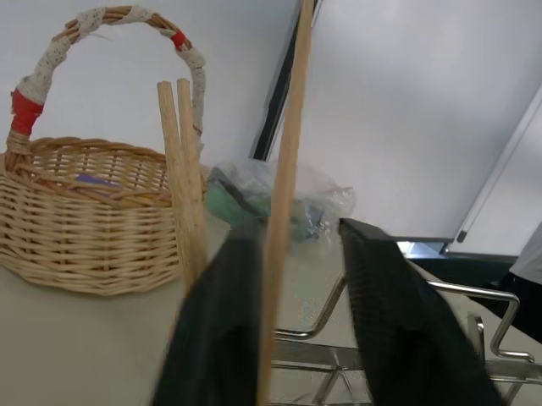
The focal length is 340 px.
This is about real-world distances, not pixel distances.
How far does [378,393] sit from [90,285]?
285 millimetres

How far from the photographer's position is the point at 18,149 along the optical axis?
27.2 cm

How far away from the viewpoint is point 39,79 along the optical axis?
257mm

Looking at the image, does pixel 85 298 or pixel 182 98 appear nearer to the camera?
pixel 182 98

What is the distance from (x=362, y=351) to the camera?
78 millimetres

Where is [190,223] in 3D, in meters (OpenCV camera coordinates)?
(-0.024, 0.006, 0.101)

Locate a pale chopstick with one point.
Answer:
(284,200)

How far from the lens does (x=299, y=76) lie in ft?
0.359

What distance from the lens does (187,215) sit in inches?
3.97

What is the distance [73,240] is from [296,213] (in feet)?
1.036

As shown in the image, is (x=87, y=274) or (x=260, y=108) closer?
(x=87, y=274)

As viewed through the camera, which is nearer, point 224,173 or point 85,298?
point 85,298

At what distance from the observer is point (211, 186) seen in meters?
0.513

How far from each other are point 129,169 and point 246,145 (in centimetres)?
47.9

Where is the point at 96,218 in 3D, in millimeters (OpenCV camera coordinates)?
(-145, 12, 276)

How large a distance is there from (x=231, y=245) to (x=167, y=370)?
1.18 inches

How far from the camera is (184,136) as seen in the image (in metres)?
0.104

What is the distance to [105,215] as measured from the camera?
0.277 meters
